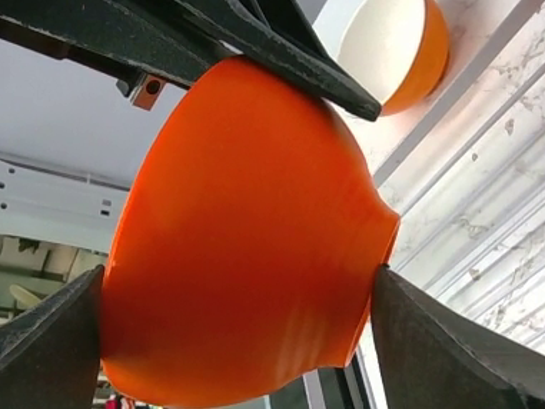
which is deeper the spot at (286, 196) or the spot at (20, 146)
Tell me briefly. I'd go with the spot at (20, 146).
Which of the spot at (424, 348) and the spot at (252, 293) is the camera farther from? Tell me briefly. The spot at (252, 293), by depth.
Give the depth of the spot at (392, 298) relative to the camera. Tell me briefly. Roughly 0.124 m.
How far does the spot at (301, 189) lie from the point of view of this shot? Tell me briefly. It's 0.134 m away.
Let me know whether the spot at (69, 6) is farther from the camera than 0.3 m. no
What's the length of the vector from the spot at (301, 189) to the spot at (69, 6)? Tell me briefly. Approximately 0.080 m.
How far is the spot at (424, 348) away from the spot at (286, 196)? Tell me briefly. Looks like 0.048 m.
